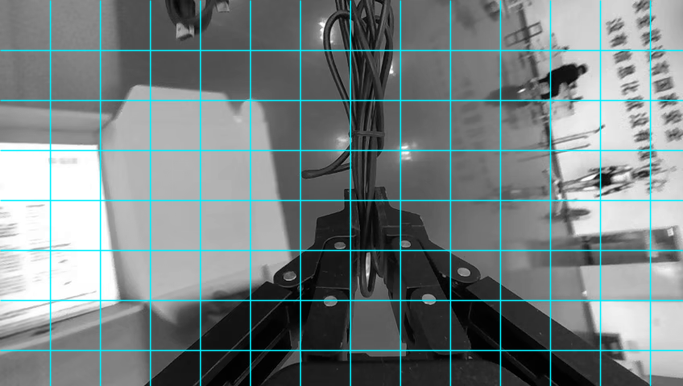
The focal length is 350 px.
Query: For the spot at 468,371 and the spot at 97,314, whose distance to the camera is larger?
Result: spot at 97,314
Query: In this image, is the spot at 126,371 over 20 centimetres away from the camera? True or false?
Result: true
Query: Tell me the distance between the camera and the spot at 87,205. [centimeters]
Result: 42.2
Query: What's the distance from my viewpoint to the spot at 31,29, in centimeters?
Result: 41.8
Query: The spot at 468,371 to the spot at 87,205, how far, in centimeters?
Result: 48.9
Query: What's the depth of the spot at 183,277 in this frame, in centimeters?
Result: 46.3
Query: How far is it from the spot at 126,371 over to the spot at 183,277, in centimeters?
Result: 12.4
